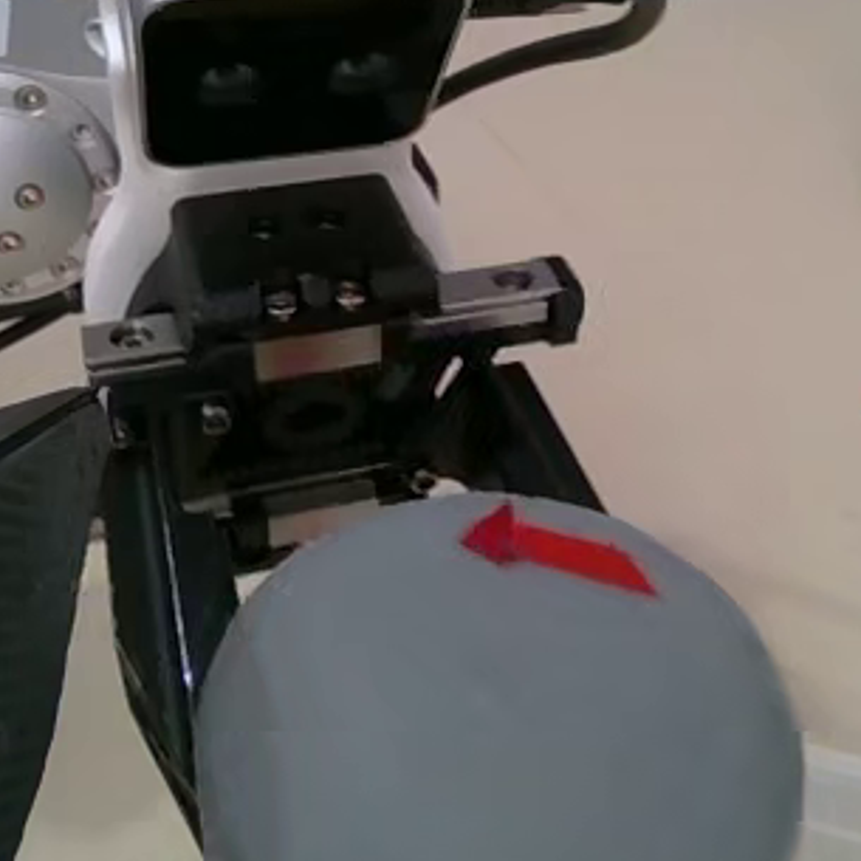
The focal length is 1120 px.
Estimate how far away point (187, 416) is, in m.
0.17
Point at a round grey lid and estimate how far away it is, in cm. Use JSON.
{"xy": [501, 769], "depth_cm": 7.7}
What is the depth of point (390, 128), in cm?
16.2
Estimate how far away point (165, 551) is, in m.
0.15
